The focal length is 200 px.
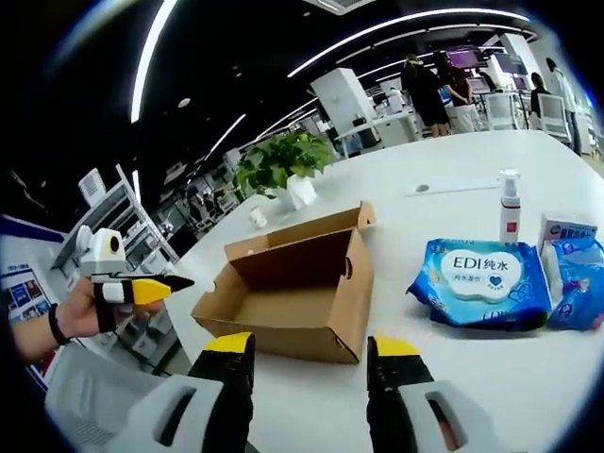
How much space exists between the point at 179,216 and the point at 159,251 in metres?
3.821

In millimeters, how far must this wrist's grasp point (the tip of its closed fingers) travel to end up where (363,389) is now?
120

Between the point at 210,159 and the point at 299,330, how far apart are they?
651.3cm

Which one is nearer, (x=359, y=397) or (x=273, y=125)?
(x=359, y=397)

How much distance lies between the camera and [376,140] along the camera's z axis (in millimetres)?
3786

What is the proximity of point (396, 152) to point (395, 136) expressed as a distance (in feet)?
7.732

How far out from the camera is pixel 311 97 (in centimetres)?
487.9

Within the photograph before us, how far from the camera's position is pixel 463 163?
0.425 meters

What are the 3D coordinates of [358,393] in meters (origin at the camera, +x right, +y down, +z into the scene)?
(0.052, 0.163, 0.167)

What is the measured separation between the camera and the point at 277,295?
0.381 metres

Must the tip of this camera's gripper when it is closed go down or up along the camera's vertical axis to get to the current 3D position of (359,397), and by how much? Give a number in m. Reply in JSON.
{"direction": "down", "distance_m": 0.110}

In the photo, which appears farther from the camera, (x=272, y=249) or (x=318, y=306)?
(x=272, y=249)

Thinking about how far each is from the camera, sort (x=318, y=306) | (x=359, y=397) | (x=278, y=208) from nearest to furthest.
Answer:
(x=359, y=397) → (x=318, y=306) → (x=278, y=208)

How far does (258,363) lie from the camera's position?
0.860 feet

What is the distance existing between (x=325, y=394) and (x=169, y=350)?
2401 mm

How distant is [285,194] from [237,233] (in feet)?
1.221

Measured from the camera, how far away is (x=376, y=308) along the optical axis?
0.254 meters

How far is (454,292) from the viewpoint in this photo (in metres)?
0.172

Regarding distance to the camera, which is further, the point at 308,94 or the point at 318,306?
the point at 308,94

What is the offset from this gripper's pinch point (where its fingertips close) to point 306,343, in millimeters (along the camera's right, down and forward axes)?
(-15, 49, 63)

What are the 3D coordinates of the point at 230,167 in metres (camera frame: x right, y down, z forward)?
(-2.445, -2.336, 5.497)

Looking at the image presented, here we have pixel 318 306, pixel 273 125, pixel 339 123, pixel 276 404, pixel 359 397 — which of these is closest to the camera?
pixel 359 397

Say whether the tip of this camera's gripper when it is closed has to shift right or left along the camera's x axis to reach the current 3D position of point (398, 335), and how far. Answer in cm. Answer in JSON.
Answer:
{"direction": "right", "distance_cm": 9.4}

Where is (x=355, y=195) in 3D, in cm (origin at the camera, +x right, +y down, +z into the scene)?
(14.1, -14.8, 60.0)

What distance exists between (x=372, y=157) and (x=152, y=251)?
2.388 metres

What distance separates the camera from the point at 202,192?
5.242m

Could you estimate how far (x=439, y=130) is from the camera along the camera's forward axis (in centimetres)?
192.6
